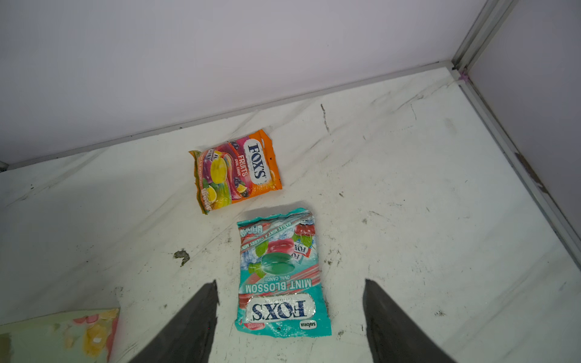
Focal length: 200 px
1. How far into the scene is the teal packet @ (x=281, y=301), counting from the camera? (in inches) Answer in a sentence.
The teal packet @ (x=281, y=301) has a depth from the camera of 11.3 in.
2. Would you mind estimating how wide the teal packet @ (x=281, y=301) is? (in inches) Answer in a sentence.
Edge to edge, the teal packet @ (x=281, y=301) spans 4.8 in.
